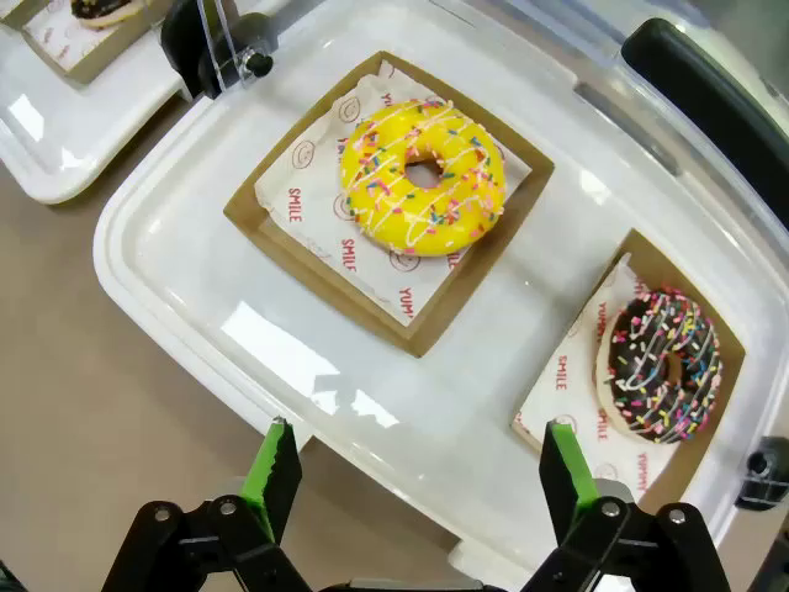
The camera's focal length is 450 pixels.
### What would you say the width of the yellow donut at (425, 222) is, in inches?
I'd put it at 3 in.

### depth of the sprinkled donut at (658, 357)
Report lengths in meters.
It's about 0.22 m away.

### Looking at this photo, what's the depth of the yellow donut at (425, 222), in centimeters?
I'd estimate 23 cm.

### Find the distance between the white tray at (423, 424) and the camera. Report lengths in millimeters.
The camera is 241 mm from the white tray at (423, 424).

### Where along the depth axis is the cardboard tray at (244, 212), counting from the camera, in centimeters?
23 cm from the camera.

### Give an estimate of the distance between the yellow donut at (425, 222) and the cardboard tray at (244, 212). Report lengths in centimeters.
Roughly 10 cm in a straight line.

